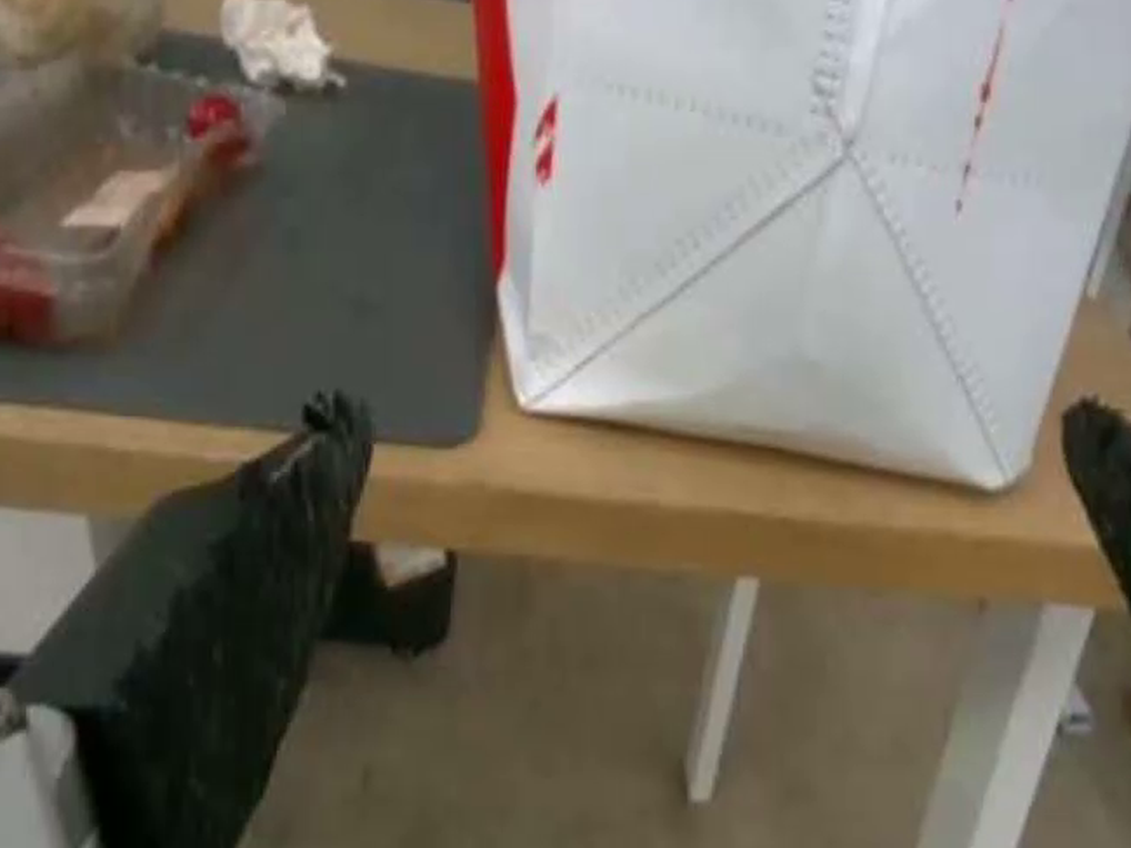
Distance of the white tissue at (272, 35) from the lens?
=> 21.7in
How far should the jaws open to grab the white tissue at (272, 35)?
=> 2.6in
In this picture, how far from the camera is the takeout bag at (818, 53)?
=> 10.8in
